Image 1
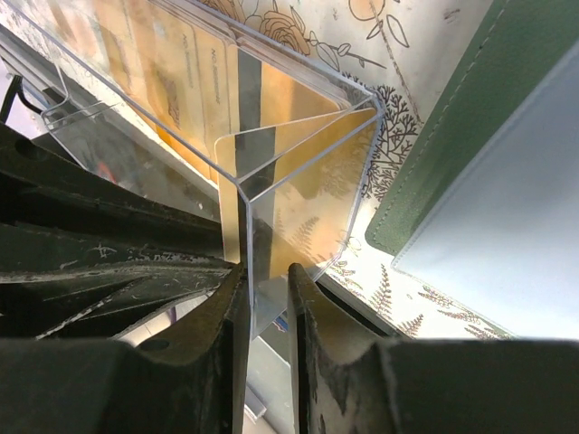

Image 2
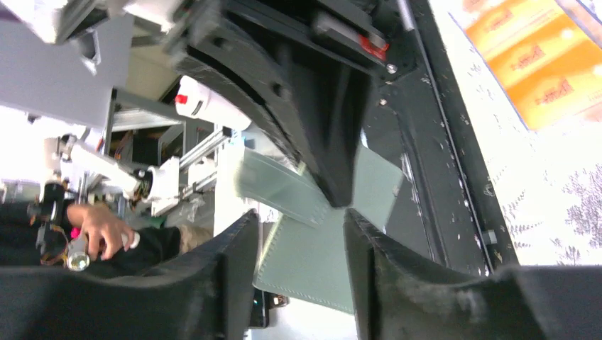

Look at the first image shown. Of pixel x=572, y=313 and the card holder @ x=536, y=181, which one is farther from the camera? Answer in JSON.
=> {"result": "pixel x=572, y=313"}
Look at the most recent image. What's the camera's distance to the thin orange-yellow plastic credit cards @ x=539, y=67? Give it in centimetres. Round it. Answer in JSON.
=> {"result_cm": 34}
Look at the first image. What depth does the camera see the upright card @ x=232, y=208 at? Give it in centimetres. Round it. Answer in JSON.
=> {"result_cm": 12}
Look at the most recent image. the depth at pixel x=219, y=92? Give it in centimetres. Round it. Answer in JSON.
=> {"result_cm": 16}
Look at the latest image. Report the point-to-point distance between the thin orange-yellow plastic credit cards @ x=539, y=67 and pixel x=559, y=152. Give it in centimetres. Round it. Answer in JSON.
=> {"result_cm": 10}
